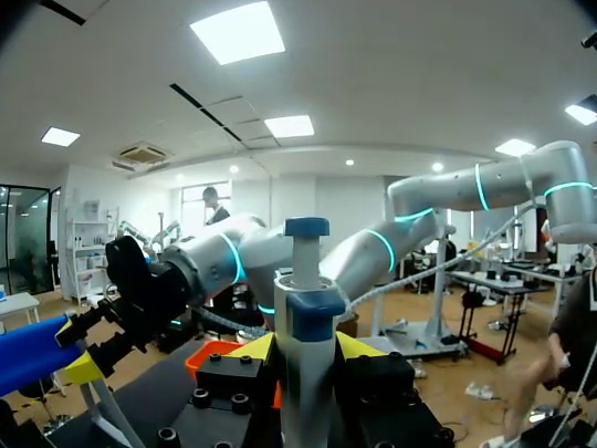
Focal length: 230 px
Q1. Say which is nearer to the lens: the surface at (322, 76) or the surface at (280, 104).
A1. the surface at (322, 76)

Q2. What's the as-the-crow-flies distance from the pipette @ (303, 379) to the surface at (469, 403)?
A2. 1.83m

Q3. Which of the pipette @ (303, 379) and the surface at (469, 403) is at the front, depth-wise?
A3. the pipette @ (303, 379)

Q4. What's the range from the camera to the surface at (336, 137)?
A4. 3.54m

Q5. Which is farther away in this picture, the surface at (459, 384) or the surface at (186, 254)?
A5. the surface at (459, 384)

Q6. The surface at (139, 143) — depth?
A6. 2.94m

